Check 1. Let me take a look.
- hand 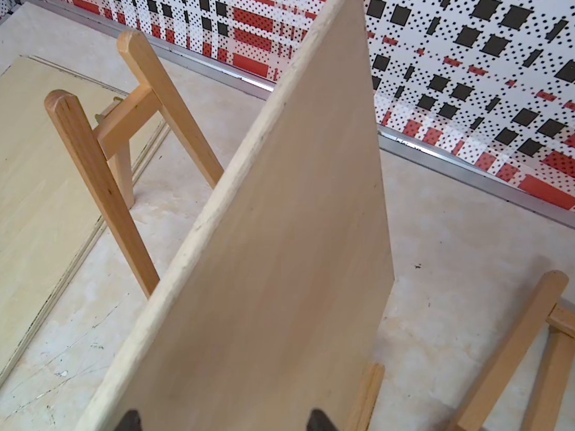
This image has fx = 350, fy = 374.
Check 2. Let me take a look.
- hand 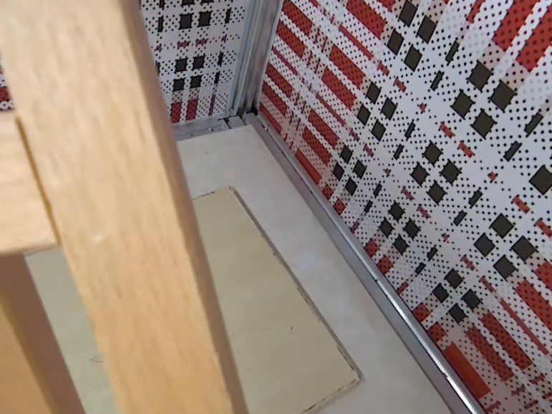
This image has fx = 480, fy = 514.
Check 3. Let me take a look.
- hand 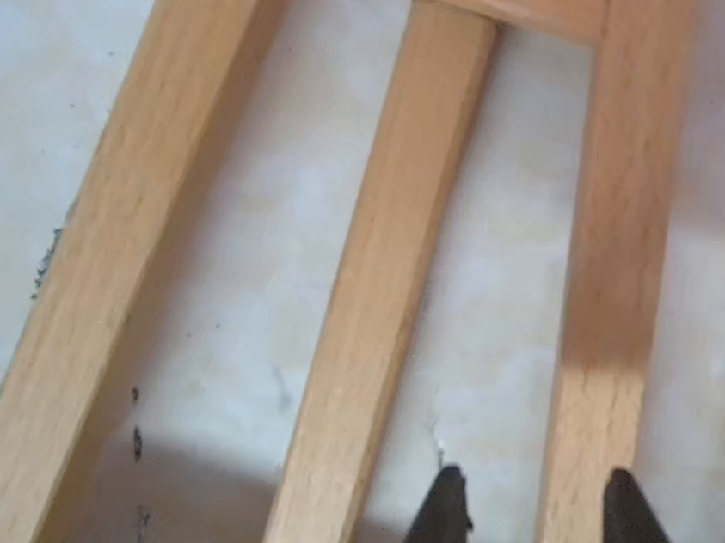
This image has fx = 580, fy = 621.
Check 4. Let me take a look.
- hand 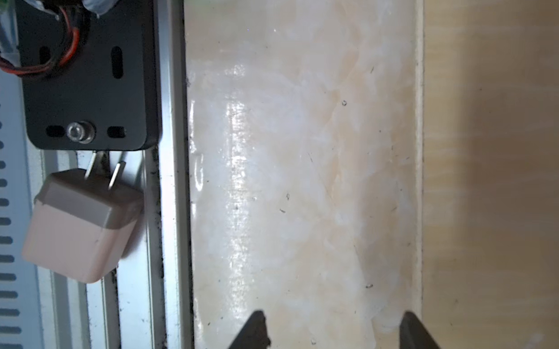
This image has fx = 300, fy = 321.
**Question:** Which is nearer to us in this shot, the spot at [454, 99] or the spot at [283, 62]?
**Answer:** spot at [454, 99]

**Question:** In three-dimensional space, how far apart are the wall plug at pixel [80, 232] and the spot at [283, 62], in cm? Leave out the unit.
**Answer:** 13.6

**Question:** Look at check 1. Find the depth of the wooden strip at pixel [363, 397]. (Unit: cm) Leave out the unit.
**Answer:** 35.1

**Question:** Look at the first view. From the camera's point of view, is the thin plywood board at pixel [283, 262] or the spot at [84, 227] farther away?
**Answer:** spot at [84, 227]

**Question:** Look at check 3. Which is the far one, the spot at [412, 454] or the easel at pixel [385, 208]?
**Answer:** spot at [412, 454]

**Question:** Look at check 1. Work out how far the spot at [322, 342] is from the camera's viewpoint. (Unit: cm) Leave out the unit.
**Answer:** 23.6

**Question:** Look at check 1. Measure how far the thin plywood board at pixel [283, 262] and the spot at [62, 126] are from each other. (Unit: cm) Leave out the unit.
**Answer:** 16.9

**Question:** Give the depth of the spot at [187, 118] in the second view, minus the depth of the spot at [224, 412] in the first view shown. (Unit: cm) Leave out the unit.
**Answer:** 69.7

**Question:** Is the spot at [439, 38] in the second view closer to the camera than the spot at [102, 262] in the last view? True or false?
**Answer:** False.

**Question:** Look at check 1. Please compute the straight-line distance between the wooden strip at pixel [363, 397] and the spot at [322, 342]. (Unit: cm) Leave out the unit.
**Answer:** 15.1

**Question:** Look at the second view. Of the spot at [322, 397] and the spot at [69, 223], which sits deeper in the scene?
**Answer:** spot at [322, 397]

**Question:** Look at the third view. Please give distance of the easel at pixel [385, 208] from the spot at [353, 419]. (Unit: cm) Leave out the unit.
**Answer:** 4.8

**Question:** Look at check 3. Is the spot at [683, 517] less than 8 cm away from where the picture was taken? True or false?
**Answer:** False.

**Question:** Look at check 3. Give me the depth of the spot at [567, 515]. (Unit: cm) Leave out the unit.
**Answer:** 12.6

